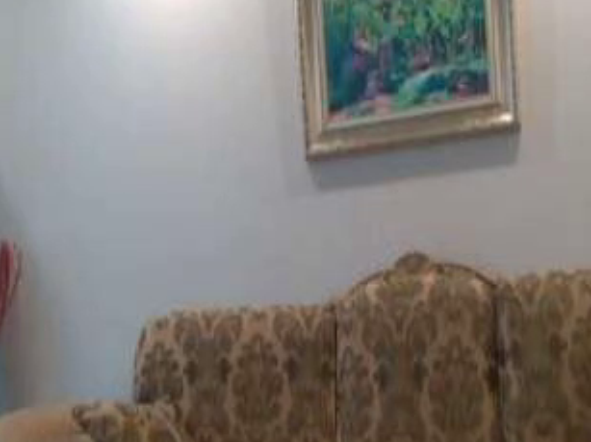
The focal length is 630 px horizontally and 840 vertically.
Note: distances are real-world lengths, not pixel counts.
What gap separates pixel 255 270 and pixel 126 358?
60.3cm

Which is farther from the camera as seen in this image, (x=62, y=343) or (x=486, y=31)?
(x=62, y=343)

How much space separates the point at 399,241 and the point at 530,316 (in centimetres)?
56.5

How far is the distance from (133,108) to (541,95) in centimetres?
157.7

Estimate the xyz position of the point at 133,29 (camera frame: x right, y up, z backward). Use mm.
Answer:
(-649, 572, -2655)

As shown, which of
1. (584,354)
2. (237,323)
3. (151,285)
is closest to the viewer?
(584,354)

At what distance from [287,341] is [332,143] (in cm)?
61.7

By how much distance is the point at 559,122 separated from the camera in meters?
2.211

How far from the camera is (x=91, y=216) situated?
8.670 ft

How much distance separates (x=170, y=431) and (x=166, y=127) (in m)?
1.016

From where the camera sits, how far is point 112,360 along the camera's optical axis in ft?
8.418

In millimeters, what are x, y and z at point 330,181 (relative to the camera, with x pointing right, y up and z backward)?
(134, 109, -2404)

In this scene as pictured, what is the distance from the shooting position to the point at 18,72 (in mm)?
2780

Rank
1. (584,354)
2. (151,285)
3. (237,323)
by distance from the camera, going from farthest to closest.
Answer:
(151,285)
(237,323)
(584,354)

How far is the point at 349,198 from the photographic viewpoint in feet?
7.810

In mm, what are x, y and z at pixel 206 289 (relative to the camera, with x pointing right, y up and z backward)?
(-347, -205, -2491)

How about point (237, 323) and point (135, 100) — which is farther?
point (135, 100)

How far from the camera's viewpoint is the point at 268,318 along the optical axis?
215.5cm

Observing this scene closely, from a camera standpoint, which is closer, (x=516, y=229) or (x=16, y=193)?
(x=516, y=229)

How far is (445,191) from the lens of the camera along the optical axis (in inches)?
90.32

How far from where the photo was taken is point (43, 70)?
275.0 cm

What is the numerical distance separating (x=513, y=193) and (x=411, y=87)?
0.472 m

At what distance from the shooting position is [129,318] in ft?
8.378
